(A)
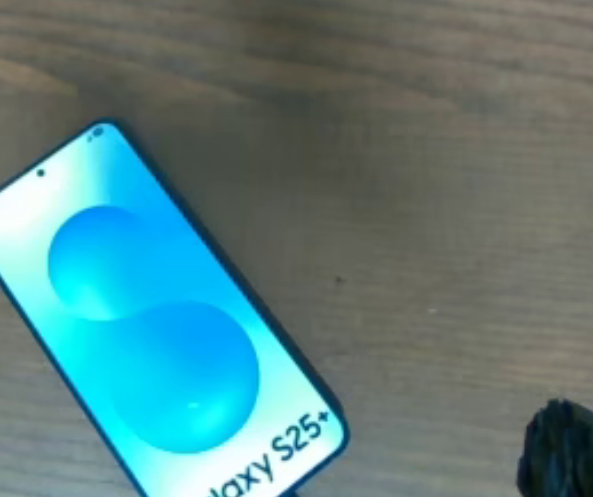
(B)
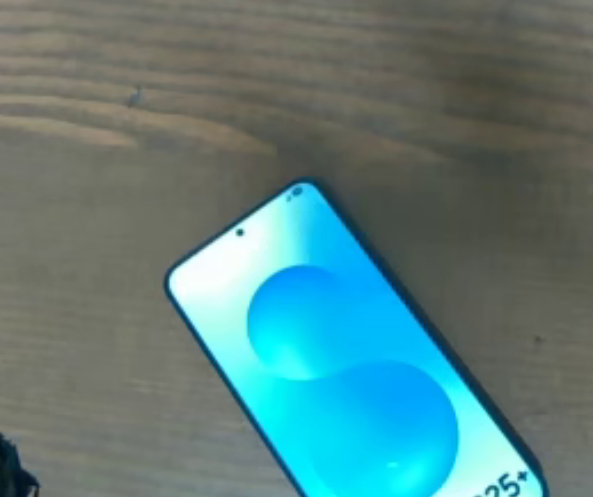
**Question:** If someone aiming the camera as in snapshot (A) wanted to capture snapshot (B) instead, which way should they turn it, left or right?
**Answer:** Left

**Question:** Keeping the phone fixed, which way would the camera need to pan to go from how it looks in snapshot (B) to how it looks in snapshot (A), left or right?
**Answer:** Right

